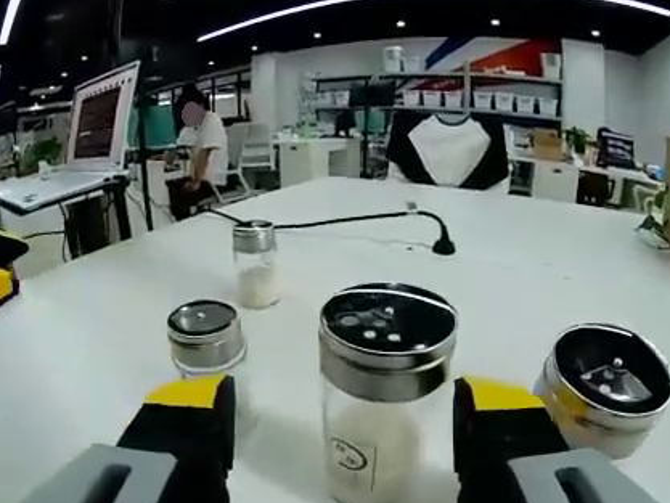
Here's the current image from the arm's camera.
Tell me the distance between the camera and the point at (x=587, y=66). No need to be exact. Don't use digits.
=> eleven feet
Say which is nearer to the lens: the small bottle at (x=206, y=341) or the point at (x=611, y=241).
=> the small bottle at (x=206, y=341)
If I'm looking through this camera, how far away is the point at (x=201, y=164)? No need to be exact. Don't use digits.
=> seven feet
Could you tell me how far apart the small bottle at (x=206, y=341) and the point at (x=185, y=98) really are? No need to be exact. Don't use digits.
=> eight feet
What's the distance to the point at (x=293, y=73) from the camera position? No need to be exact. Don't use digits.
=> eighteen feet
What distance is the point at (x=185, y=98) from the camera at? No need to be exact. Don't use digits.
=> seven feet
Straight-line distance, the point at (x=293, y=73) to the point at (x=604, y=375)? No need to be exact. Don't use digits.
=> twenty-one feet
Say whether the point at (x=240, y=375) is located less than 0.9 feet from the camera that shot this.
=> yes
